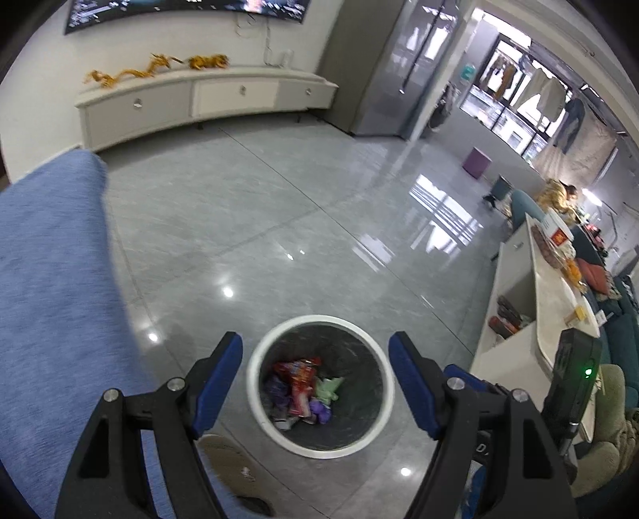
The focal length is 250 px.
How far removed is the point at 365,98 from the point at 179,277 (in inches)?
70.85

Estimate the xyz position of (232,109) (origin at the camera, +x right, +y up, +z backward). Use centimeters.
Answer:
(-51.6, 98.3, -121.7)

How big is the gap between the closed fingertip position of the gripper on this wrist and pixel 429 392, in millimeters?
70

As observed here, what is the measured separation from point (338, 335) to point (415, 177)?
67.52 inches

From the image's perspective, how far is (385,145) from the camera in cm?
199.4

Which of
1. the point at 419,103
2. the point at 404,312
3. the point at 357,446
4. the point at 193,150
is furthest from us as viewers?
the point at 419,103

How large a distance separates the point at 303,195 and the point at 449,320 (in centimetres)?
85.9

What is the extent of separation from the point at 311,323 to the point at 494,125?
4118mm

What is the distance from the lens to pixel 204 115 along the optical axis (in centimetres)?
111.2

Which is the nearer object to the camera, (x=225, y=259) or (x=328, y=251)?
(x=225, y=259)

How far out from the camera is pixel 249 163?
1.156m

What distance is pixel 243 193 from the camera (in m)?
0.996

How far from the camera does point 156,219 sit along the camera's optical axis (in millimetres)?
770

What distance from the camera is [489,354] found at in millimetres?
612

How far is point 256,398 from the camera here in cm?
31.8

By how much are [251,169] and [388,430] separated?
1224mm

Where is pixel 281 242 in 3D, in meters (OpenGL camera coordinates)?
(-0.125, 0.098, -0.888)

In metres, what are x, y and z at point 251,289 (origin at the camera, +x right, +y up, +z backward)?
(-0.199, -0.062, -0.733)

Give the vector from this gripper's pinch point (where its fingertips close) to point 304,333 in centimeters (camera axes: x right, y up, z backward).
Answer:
(-2.1, -8.4, -30.9)

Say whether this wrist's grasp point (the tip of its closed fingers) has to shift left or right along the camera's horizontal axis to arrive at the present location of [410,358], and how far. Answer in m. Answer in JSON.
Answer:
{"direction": "right", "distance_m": 0.042}

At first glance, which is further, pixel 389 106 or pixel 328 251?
pixel 389 106

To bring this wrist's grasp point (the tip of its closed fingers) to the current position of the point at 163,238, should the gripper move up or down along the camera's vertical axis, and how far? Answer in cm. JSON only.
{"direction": "up", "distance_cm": 13.9}

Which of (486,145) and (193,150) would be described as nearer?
(193,150)

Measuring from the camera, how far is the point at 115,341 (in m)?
0.133

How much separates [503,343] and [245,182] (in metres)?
1.204

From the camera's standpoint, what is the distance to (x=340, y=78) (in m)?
1.565

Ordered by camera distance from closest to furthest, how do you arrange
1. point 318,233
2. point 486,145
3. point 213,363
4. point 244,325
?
1. point 213,363
2. point 244,325
3. point 318,233
4. point 486,145
